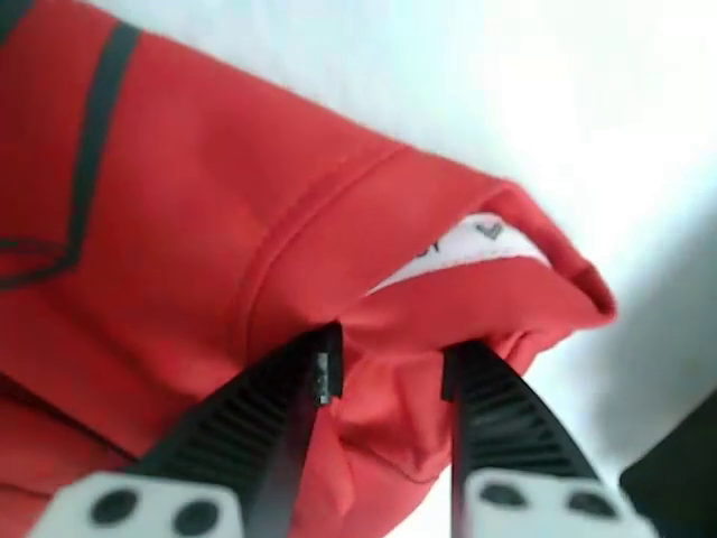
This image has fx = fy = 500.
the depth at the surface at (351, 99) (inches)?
4.0 in
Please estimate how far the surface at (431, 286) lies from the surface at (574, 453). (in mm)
45 mm
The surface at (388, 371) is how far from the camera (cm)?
12.6 cm
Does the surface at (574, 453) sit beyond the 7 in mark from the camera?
no
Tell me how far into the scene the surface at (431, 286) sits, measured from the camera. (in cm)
11.5 cm
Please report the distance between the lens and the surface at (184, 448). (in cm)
8.6 cm
